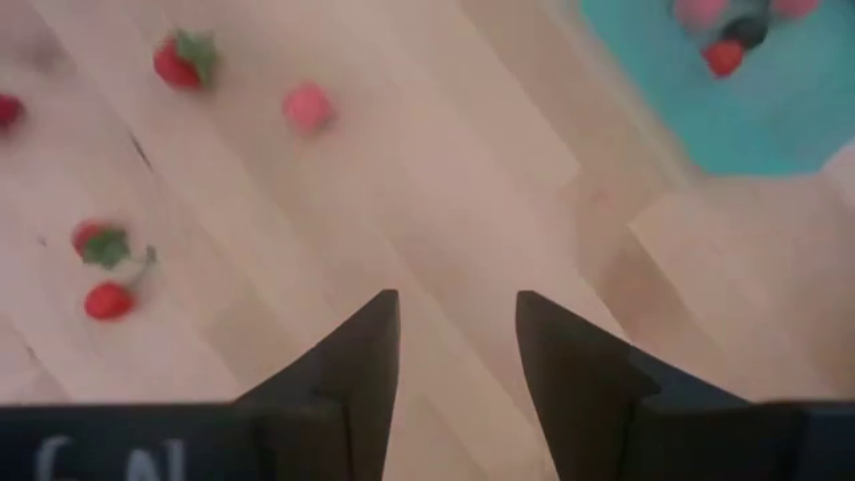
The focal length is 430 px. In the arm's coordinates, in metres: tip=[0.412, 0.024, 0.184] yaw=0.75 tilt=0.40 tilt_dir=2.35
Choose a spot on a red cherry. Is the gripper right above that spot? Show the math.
Red cherry: pixel (723, 54)
Going straight down, the gripper lands at: (448, 280)
Error right in the picture: about 0.189 m
Error up in the picture: about 0.156 m
Picture right, in the arm's axes = (cos(yaw), sin(yaw)) = (cos(0.75), sin(0.75)) = (0.732, 0.682)
Picture up, in the arm's axes = (-sin(yaw), cos(yaw)) = (-0.682, 0.732)
Move = error right * picture right + error up * picture up = 0.189 * (0.732, 0.682) + 0.156 * (-0.682, 0.732) = (0.032, 0.243) m
Goal = tip + move = (0.412, 0.024) + (0.032, 0.243) = (0.444, 0.267) m
Length of the move = sqrt(0.032^2 + 0.243^2) = 0.245 m
Lined up (within 0.02 m)? 0.245 >= 0.02, so no
